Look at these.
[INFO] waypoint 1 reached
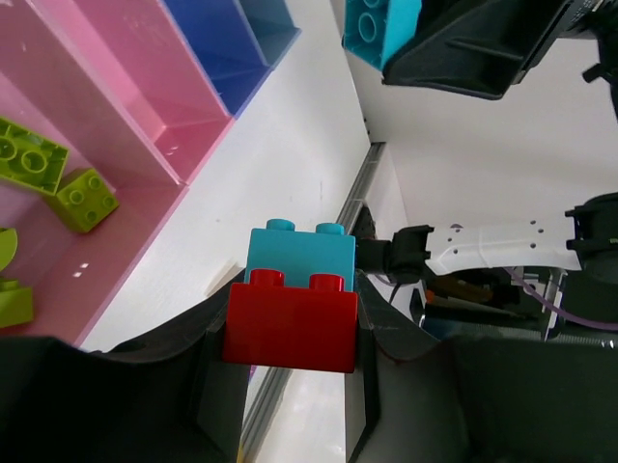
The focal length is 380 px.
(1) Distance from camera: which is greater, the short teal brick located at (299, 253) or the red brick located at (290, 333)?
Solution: short teal brick
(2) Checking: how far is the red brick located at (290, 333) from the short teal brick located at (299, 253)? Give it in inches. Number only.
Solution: 1.1
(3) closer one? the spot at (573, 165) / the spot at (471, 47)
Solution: spot at (471, 47)
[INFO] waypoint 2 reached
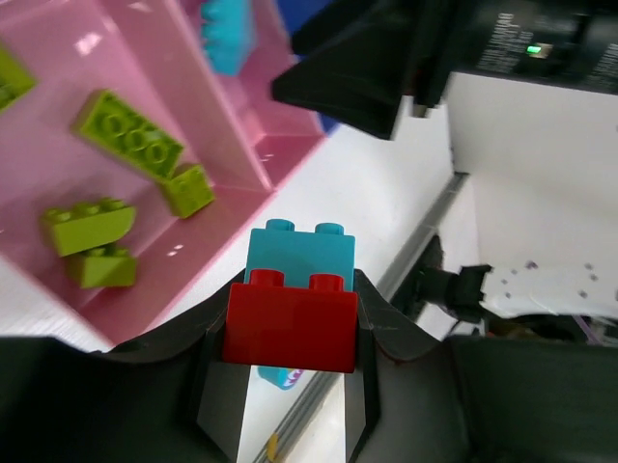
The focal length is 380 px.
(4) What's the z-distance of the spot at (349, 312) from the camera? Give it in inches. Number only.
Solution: 3.7
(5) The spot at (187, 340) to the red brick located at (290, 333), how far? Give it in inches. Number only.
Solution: 0.9
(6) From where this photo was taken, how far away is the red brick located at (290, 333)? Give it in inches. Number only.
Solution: 3.5
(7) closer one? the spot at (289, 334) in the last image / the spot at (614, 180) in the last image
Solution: spot at (289, 334) in the last image
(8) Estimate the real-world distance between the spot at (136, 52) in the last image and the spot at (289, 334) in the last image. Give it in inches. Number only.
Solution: 9.7
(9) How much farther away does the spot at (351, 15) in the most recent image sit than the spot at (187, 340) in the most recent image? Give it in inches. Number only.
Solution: 6.6
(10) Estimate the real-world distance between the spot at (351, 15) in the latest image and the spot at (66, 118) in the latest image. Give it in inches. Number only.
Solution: 7.6
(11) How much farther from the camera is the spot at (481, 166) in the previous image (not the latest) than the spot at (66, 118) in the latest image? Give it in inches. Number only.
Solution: 21.8
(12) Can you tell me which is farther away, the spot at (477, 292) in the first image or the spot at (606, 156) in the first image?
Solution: spot at (477, 292) in the first image
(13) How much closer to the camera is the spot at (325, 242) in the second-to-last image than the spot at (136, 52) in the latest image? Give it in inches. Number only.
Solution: 5.5
